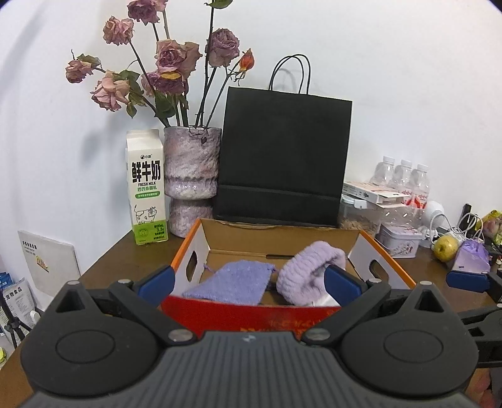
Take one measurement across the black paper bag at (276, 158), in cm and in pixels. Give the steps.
Actual span ≈ 24.8 cm
Edge pixels: (220, 151), (345, 167)
Span in the image = sqrt((345 - 220)^2 + (167 - 151)^2) = 126 px
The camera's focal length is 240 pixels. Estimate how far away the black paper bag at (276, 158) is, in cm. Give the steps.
Distance = focal length * actual span / span in the image = 240 * 24.8 / 126 = 47.2 cm
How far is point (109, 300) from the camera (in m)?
0.080
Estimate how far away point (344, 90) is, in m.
0.493
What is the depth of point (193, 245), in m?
0.360
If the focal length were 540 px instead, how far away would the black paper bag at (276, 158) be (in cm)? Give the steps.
Distance = focal length * actual span / span in the image = 540 * 24.8 / 126 = 106.3 cm
